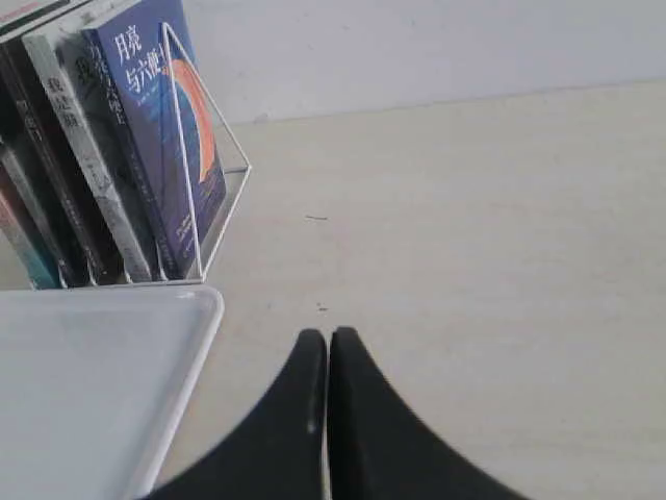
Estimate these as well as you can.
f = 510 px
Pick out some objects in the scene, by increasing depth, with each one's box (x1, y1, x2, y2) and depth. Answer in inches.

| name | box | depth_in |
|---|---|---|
| book | [23, 0, 158, 282] | 12.9 |
| book | [0, 0, 122, 283] | 13.8 |
| white plastic tray | [0, 285, 224, 500] | 14.2 |
| book | [0, 1, 88, 286] | 15.6 |
| book | [0, 165, 60, 289] | 16.7 |
| book | [82, 0, 226, 279] | 17.5 |
| white wire book rack | [89, 23, 252, 289] | 23.7 |

